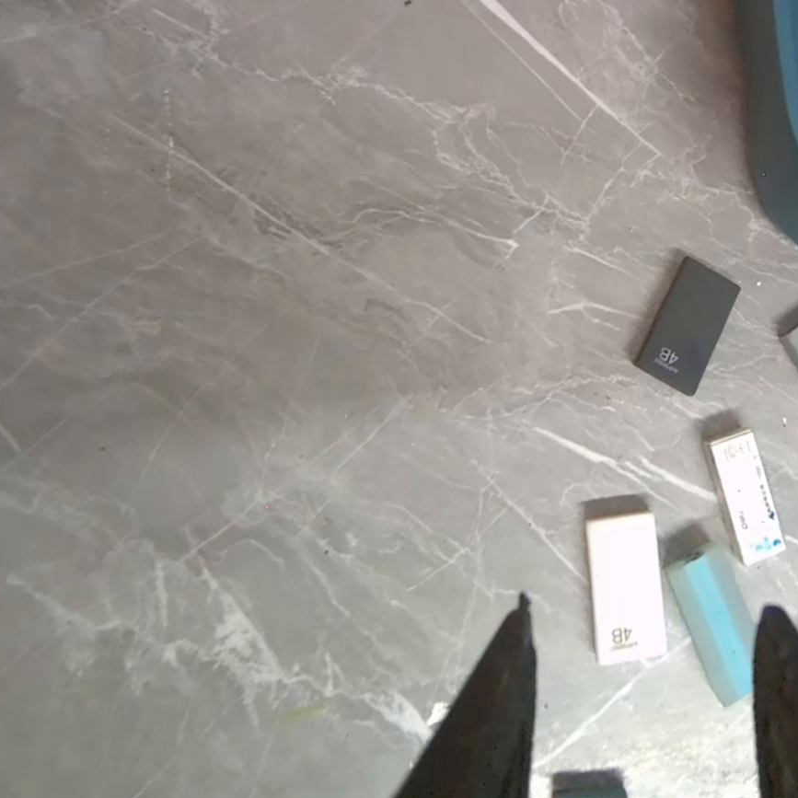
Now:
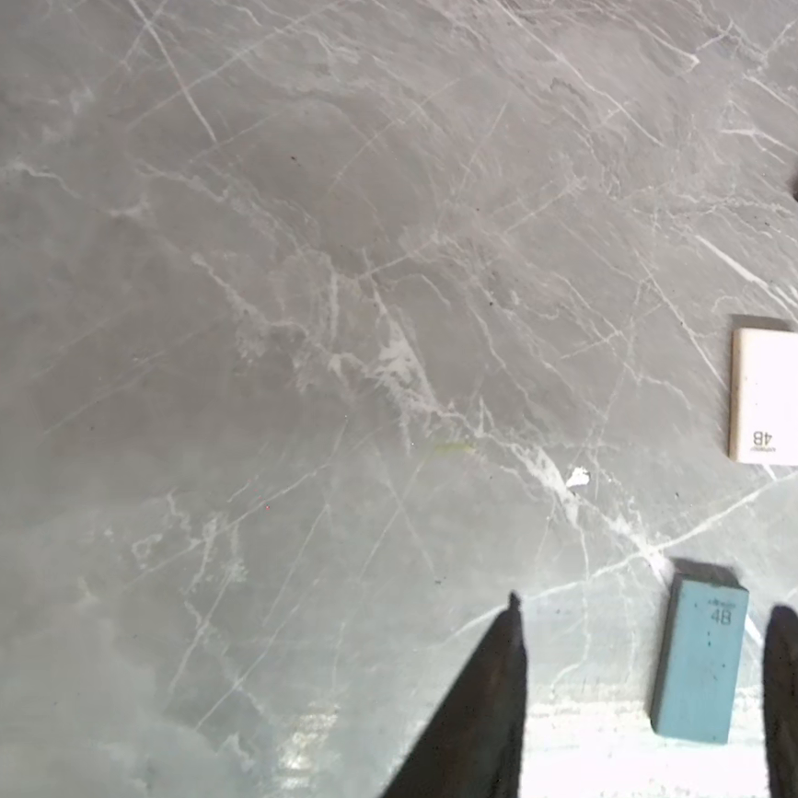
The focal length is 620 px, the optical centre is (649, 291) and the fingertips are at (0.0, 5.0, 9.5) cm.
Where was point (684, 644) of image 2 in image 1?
out of view
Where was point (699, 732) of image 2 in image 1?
out of view
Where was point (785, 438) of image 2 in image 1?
[645, 630]
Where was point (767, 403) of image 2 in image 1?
[619, 599]
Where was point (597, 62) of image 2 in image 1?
[411, 271]
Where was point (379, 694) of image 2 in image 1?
out of view
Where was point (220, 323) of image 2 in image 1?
[44, 640]
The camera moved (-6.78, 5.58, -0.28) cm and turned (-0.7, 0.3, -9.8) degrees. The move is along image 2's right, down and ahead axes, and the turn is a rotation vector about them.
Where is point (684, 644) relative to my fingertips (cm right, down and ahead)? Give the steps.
Same point in image 1: out of view, so can't triangulate
Depth ≈ 20.0 cm
Right of the camera ≈ 1.1 cm
Down from the camera ≈ 10.7 cm
From the fingertips = (right, down, depth) - fingertips = (1.1, 10.7, 20.0) - (0.0, 5.0, 9.5) = (1.1, 5.7, 10.5) cm
Would closing now pinch that exact spot? no
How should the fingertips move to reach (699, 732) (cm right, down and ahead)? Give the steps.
Same point in image 1: out of view, so can't triangulate
Depth ≈ 19.7 cm
Right of the camera ≈ 1.6 cm
Down from the camera ≈ 13.1 cm
From the fingertips = (right, down, depth) - fingertips = (1.6, 13.1, 19.7) - (0.0, 5.0, 9.5) = (1.6, 8.1, 10.2) cm
Would closing now pinch that exact spot? no
